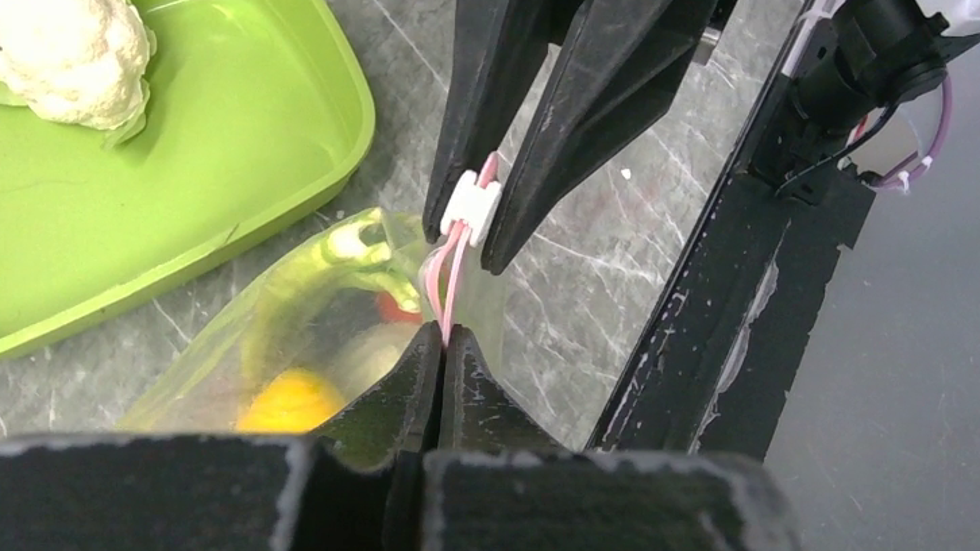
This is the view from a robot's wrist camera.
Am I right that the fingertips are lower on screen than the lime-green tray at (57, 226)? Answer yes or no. yes
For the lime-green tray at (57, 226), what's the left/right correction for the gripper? 31.2 centimetres to the left
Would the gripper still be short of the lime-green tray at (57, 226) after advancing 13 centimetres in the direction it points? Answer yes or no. yes
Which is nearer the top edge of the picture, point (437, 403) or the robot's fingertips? the robot's fingertips
